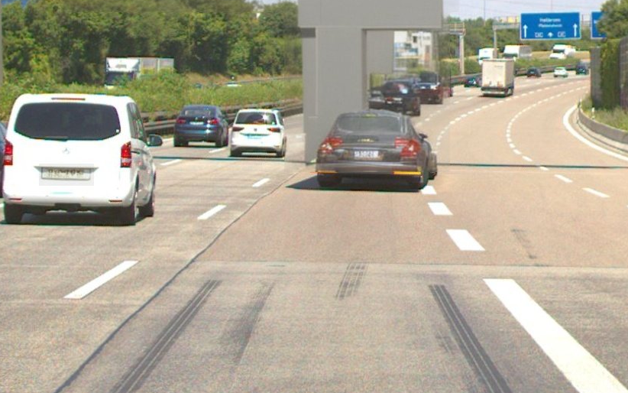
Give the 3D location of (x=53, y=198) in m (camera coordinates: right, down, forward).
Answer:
(-3.51, 0.03, 35.43)

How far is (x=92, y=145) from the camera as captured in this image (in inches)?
1395

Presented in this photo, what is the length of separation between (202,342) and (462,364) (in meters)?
2.23

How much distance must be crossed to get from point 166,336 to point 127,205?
54.8ft

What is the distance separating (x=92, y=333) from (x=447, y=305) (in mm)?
4528

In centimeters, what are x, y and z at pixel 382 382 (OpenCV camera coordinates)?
(41, 111, 1577)

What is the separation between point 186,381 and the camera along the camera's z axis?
15729 mm

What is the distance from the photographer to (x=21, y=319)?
20.2 metres

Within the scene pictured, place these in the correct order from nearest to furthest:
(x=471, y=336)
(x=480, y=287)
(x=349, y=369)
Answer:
(x=349, y=369)
(x=471, y=336)
(x=480, y=287)

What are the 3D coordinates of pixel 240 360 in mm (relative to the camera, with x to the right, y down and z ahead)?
(-476, 1055, 16995)

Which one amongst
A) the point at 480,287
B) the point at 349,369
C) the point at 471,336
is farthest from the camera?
the point at 480,287

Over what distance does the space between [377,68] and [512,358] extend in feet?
125

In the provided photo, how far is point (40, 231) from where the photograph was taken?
34070 mm

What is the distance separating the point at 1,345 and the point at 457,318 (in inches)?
179

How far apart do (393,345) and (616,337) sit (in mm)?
1873

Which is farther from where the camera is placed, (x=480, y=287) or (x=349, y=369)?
(x=480, y=287)

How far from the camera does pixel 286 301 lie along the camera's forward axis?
2274 centimetres

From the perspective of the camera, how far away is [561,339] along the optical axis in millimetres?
18926

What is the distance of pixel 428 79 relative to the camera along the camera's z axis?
55137 mm

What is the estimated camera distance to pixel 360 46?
5520 centimetres

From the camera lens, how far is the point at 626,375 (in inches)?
646

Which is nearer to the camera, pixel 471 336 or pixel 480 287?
pixel 471 336
